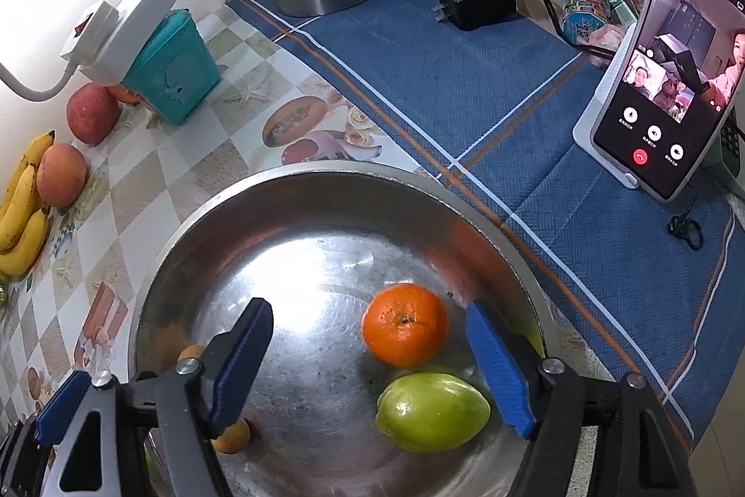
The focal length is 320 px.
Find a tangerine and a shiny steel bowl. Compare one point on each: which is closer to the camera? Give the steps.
Tangerine: at (404, 325), depth ≈ 12.9 cm
Shiny steel bowl: at (312, 238), depth ≈ 18.4 cm
Depths: 12.9 < 18.4
Closer: tangerine
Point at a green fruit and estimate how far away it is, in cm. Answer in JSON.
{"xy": [424, 411], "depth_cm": 11.2}
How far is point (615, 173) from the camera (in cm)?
16.9
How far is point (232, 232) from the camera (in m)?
0.177
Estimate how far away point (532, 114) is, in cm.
19.7
